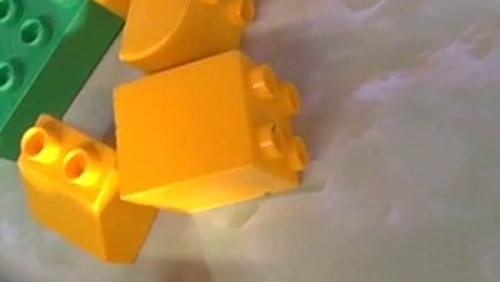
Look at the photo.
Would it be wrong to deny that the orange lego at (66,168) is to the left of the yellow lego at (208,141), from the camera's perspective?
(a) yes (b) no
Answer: (a)
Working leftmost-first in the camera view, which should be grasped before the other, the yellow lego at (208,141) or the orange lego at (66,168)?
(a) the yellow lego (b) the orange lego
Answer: (b)
